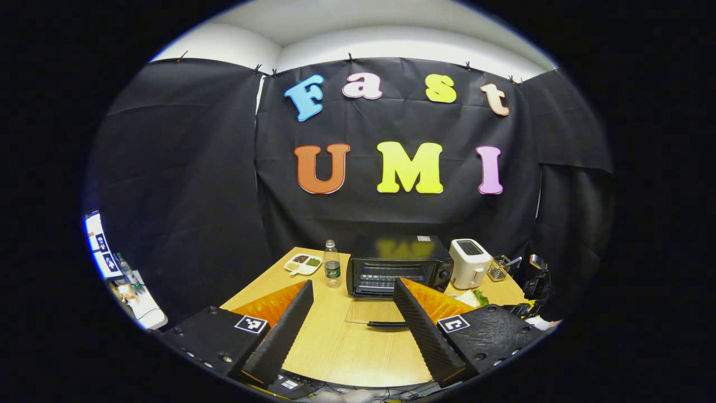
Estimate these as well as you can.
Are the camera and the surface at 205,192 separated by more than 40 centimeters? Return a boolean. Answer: True
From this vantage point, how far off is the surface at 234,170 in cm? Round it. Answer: About 77 centimeters.
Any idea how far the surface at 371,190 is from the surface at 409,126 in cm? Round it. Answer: About 44 centimeters.
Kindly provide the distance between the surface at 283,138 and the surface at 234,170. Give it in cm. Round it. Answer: About 35 centimeters.
